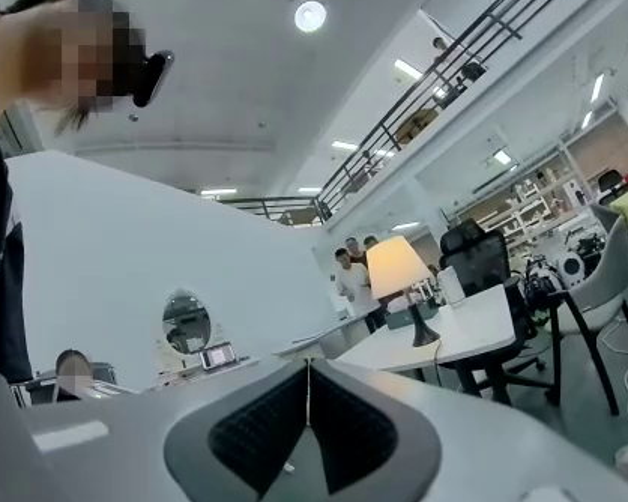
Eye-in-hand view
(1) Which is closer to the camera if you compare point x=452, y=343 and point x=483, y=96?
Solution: point x=452, y=343
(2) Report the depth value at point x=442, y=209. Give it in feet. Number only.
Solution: 10.6
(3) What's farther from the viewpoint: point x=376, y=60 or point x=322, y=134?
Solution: point x=322, y=134
